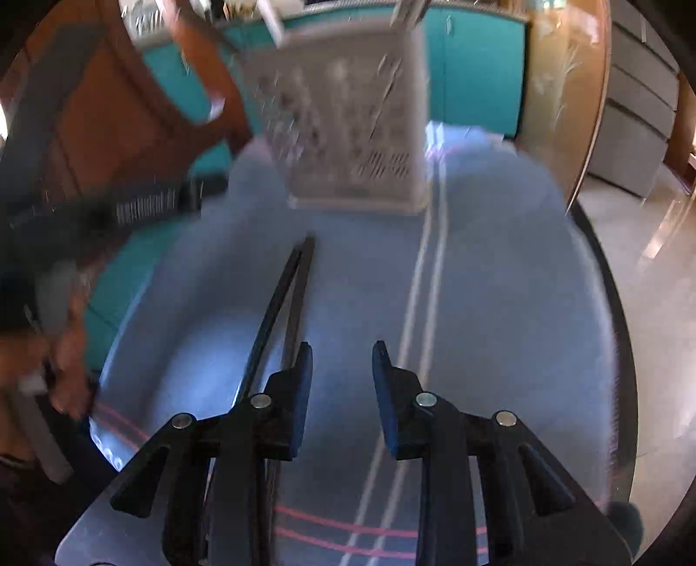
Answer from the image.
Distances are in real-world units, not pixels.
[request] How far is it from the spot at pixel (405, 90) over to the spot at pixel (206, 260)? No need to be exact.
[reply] roughly 22 cm
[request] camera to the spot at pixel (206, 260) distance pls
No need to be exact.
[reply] Close to 23 cm.
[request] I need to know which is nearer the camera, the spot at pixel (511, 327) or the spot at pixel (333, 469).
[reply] The spot at pixel (333, 469) is nearer.
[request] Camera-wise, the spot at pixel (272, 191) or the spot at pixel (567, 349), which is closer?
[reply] The spot at pixel (567, 349) is the nearer one.
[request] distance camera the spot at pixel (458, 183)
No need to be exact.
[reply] Approximately 23 cm.
